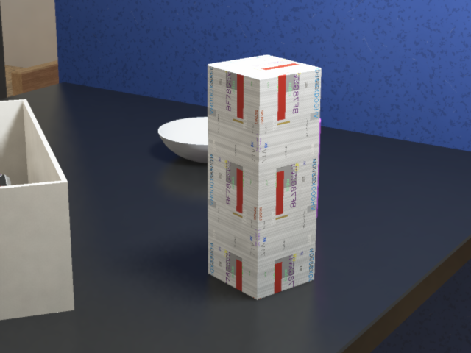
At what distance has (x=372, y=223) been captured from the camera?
1.060 m

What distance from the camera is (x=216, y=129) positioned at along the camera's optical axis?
2.865 ft

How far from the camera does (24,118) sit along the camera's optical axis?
1.083 meters

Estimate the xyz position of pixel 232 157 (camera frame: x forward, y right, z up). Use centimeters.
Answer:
(86.2, -0.2, 1.7)

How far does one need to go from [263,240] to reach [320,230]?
0.621ft

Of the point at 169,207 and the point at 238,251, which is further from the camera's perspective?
the point at 169,207

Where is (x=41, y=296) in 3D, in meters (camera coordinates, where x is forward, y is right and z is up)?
(0.843, -0.169, -0.105)

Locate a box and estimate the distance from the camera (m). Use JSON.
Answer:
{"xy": [263, 173], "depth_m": 0.841}

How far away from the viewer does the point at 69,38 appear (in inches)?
65.52

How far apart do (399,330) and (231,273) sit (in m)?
0.625

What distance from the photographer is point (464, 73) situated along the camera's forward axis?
50.85 inches

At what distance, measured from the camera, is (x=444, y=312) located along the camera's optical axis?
55.28 inches

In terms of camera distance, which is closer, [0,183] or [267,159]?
[267,159]

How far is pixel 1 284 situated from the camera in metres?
0.828

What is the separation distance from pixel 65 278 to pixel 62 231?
4.4 cm

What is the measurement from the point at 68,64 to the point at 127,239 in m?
0.740

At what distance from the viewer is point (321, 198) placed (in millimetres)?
1133
